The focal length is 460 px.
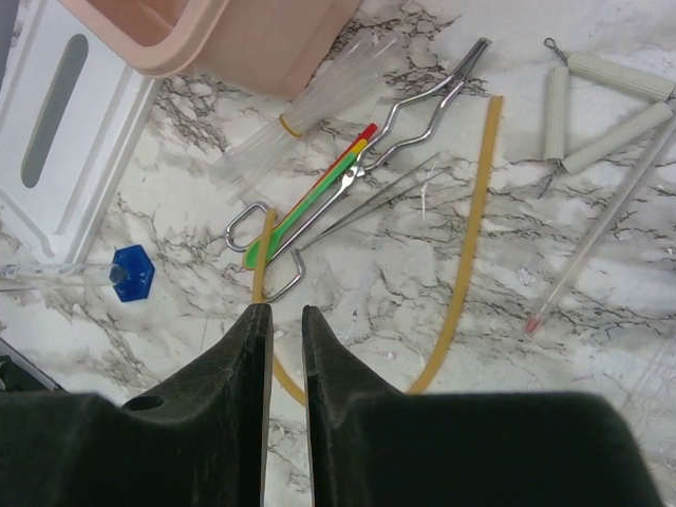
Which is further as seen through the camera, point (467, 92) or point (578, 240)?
point (467, 92)

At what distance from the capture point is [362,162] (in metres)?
0.331

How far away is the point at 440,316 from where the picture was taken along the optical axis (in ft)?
1.011

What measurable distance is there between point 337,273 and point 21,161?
39.0cm

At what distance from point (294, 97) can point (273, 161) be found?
4.9 cm

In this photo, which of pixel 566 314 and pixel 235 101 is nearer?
pixel 566 314

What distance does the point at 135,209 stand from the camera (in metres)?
0.423

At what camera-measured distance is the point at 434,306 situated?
1.016 ft

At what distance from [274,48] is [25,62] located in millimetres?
378

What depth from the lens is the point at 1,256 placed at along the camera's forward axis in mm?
514

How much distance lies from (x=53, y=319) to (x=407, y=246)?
39.6cm

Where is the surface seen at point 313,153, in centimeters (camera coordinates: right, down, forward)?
(-1.9, -7.6, 34.8)

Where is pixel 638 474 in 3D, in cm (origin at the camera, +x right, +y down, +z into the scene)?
(2.0, 1.5, 3.2)

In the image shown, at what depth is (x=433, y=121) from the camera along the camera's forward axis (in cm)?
31.0

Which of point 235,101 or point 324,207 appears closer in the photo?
point 324,207

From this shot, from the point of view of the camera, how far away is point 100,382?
0.440 meters

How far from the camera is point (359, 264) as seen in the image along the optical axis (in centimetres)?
33.2
